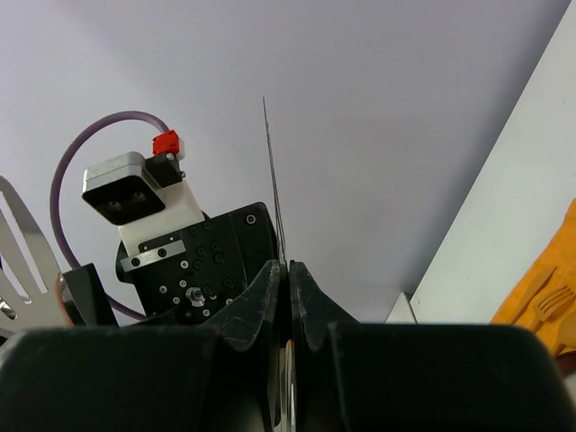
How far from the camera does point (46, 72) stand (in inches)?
24.24

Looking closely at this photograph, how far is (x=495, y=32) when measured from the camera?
548mm

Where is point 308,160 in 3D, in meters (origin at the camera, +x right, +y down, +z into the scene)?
(0.044, -0.101, 0.666)

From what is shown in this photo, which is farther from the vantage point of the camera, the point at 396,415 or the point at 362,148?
the point at 362,148

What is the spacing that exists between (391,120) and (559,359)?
42.0 centimetres

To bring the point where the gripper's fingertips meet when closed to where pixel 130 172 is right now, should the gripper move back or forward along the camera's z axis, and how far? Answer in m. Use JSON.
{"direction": "forward", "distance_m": 0.071}

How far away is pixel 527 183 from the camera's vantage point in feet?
1.643

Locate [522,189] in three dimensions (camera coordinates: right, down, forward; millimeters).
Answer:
(344, -36, 508)

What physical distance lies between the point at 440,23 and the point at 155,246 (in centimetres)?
55.1

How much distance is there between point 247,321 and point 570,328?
438mm

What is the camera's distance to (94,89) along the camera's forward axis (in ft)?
2.048

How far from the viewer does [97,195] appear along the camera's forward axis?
8.85 inches

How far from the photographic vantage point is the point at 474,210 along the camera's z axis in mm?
614

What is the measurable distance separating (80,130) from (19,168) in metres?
0.171

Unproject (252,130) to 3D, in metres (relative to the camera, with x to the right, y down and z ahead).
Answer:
(-0.059, -0.153, 0.644)

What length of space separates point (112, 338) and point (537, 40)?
0.716m

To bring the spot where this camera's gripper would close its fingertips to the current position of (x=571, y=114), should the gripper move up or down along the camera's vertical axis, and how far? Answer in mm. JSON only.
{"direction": "up", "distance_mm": 150}

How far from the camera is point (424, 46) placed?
564 mm

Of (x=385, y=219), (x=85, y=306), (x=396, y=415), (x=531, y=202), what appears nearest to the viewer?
(x=396, y=415)

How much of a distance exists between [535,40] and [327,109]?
0.338 meters

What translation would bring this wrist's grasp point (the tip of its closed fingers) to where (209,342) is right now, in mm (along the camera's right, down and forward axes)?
(-7, -9, -115)

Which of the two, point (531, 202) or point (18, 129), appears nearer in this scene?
point (531, 202)

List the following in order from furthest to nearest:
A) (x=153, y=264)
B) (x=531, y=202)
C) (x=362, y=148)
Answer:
1. (x=362, y=148)
2. (x=531, y=202)
3. (x=153, y=264)

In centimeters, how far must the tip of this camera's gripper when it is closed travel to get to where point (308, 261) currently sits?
63.5

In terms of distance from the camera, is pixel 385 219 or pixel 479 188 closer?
pixel 479 188

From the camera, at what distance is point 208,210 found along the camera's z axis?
728 mm

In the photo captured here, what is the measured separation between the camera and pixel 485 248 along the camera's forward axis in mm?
557
